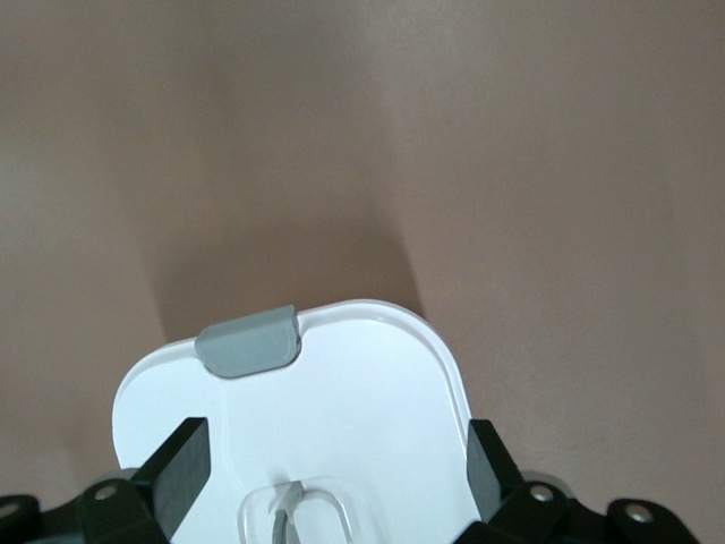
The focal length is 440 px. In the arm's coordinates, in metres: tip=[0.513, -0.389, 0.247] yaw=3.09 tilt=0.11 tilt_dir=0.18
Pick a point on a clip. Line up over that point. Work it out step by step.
Clip: pixel (250, 341)
Spot straight below the gripper: (366, 363)
Gap right in the image ≈ -0.069 m
Gap up in the image ≈ 0.014 m
Image right, in the arm's axes = (cos(yaw), sin(yaw)) = (cos(3.09), sin(3.09)) = (-0.999, 0.052)
Image up, in the arm's axes = (-sin(yaw), cos(yaw)) = (-0.052, -0.999)
Move = gap right × image right + gap up × image up = -0.069 × (-0.999, 0.052) + 0.014 × (-0.052, -0.999) = (0.068, -0.018) m
Target = tip + move = (0.513, -0.389) + (0.068, -0.018) = (0.581, -0.407) m
Length of the move = √(0.068² + (-0.018)²) = 0.070 m
Lined up to begin with (within 0.02 m)? 0.070 ≥ 0.02, so no
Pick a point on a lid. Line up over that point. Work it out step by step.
Lid: pixel (340, 397)
Spot straight below the gripper: (366, 363)
Gap right in the image ≈ -0.016 m
Gap up in the image ≈ -0.022 m
Image right, in the arm's axes = (cos(yaw), sin(yaw)) = (cos(3.09), sin(3.09)) = (-0.999, 0.052)
Image up, in the arm's axes = (-sin(yaw), cos(yaw)) = (-0.052, -0.999)
Move = gap right × image right + gap up × image up = -0.016 × (-0.999, 0.052) + (-0.022) × (-0.052, -0.999) = (0.017, 0.021) m
Target = tip + move = (0.513, -0.389) + (0.017, 0.021) = (0.530, -0.368) m
Length of the move = √(0.017² + 0.021²) = 0.027 m
Lined up to begin with (within 0.02 m)? 0.027 ≥ 0.02, so no
